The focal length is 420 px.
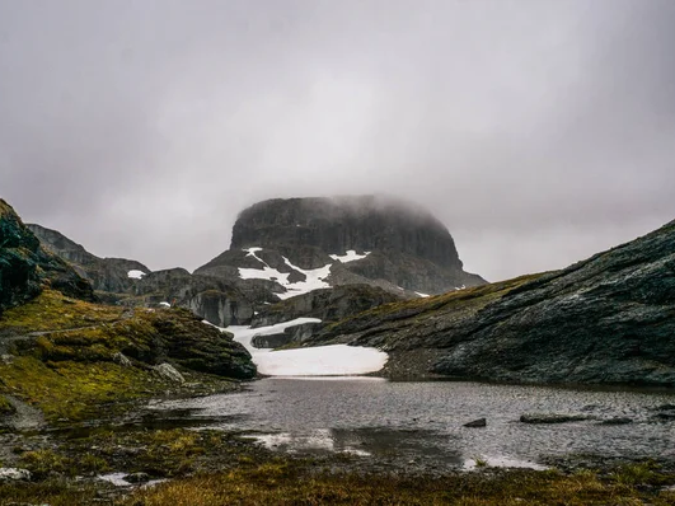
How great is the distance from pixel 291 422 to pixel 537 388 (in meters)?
35.9

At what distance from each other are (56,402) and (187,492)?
31.7 m

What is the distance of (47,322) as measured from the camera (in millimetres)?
65309

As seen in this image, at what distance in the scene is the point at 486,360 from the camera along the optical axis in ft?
254

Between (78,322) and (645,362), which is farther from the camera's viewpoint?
(78,322)

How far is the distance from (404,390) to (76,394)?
38837mm

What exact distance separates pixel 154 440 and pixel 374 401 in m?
26.3

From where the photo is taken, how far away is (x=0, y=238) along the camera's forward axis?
6613cm

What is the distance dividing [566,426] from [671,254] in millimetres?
51247

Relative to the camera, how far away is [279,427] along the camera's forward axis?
107 ft

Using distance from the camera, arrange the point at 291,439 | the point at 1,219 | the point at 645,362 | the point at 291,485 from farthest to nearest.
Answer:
the point at 1,219 > the point at 645,362 > the point at 291,439 > the point at 291,485

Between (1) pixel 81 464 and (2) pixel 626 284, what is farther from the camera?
(2) pixel 626 284

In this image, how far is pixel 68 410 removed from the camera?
120 ft

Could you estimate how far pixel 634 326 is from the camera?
6179 cm

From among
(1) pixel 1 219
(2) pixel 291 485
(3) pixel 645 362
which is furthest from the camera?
(1) pixel 1 219

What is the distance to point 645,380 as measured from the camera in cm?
5527

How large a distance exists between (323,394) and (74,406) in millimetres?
28212

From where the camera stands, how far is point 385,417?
1430 inches

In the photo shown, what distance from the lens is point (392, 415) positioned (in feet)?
123

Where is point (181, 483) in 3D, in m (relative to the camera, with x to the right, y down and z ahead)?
(-6.55, 9.64, 17.31)

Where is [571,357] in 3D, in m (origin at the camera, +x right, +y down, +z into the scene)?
(36.18, 16.27, 66.41)

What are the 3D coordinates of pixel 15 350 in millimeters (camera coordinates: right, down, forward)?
(-38636, 11675, 48981)
